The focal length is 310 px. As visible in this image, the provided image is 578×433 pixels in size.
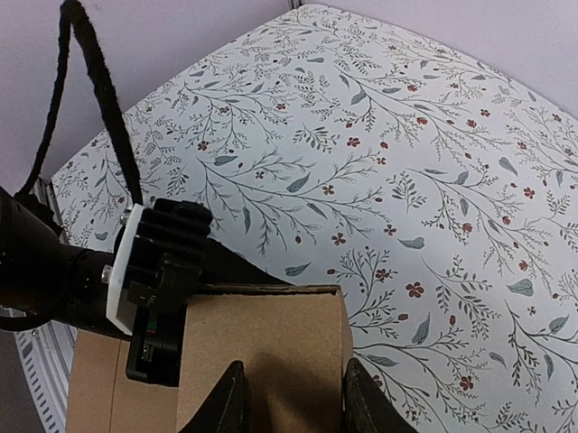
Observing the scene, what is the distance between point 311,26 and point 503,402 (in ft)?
2.262

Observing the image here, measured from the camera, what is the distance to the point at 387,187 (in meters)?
0.335

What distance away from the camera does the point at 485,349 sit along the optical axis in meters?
0.229

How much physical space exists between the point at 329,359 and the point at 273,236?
9.40 inches

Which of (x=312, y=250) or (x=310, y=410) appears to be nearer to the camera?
(x=310, y=410)

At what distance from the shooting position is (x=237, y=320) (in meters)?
0.104

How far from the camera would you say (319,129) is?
1.307 feet

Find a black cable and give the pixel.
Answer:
[99, 99]

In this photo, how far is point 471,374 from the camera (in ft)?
0.724

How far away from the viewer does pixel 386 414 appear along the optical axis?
63 millimetres

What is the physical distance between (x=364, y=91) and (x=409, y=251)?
25.7 centimetres

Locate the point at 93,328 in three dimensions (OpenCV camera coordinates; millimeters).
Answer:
(-123, 71, 157)

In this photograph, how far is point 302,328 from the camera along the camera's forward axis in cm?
9.9

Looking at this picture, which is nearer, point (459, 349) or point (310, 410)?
point (310, 410)

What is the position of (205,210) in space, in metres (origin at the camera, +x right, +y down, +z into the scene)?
(-0.030, -0.002, 0.105)

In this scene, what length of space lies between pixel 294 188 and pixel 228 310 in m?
0.258

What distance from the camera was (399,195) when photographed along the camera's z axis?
0.328 meters

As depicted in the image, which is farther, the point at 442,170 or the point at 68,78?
the point at 68,78
